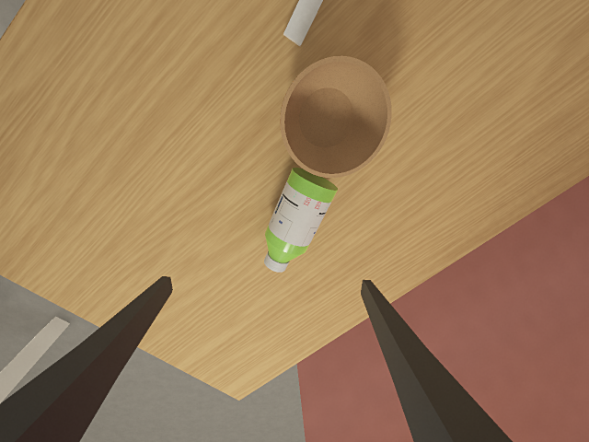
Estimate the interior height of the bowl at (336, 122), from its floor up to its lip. 1.7 inches
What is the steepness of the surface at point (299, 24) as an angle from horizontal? 0°
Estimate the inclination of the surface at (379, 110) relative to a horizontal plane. 80°
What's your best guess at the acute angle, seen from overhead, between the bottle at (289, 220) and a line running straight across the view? 67°
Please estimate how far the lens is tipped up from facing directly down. 27°
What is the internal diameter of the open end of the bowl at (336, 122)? 3.8 inches
